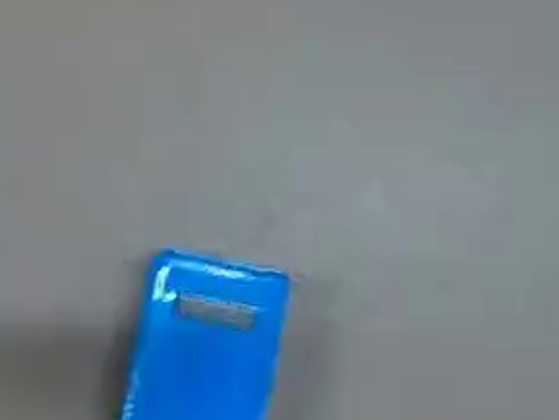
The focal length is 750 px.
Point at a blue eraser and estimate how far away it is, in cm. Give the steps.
Pixel: (211, 312)
Edge pixels: (126, 392), (262, 419)
Apparent size = sqrt((262 - 126)^2 + (419 - 392)^2) = 139 px
True size: about 5.0 cm
Depth = focal length * true size / apparent size = 750 * 5.0 / 139 = 27.0 cm
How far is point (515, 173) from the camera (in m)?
0.307
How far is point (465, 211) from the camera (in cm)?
30.7
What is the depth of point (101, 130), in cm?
30.4
